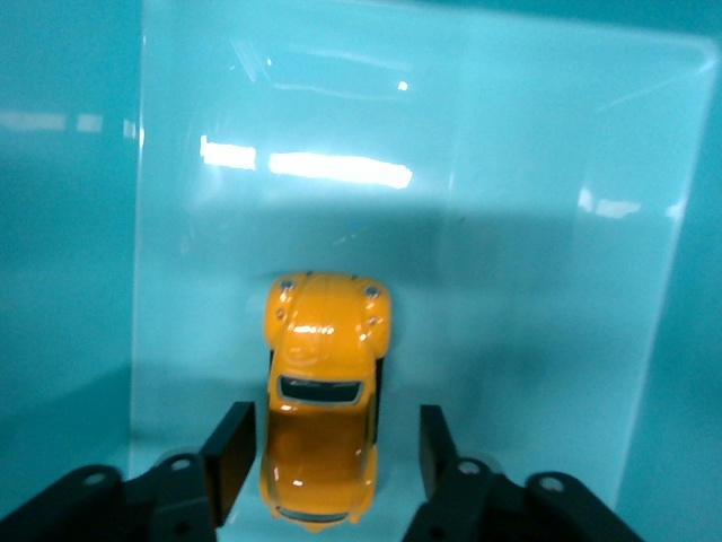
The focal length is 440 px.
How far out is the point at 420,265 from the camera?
18.6 centimetres

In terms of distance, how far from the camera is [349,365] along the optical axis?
157 millimetres

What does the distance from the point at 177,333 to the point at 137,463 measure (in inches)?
2.62

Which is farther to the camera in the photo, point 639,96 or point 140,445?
point 140,445

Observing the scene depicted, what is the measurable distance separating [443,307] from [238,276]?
8.9cm

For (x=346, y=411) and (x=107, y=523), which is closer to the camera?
(x=107, y=523)

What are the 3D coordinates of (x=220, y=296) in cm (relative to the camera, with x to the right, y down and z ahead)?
(-6.2, 0.9, 18.8)

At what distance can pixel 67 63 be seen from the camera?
0.14 metres

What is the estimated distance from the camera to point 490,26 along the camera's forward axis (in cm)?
16.8

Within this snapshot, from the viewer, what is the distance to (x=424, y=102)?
174mm

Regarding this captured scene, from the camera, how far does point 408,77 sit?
0.17m

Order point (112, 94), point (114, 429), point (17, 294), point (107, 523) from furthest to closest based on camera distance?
point (114, 429) → point (112, 94) → point (17, 294) → point (107, 523)

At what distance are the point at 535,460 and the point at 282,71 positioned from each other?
0.20 meters

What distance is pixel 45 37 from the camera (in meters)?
0.13

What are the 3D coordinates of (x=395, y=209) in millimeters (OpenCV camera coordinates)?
(13, -28, 182)

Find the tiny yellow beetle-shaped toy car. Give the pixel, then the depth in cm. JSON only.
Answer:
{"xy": [322, 394], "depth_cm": 15.7}

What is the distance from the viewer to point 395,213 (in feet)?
0.60

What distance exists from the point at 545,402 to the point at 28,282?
20.0 cm
